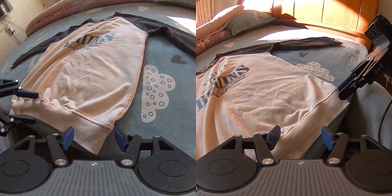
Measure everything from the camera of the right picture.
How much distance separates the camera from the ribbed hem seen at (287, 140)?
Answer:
18.1 cm
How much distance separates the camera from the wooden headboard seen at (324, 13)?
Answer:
61.0 cm
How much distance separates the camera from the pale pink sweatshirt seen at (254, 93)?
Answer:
26.5 cm
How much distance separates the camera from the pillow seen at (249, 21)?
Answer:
72.0 cm
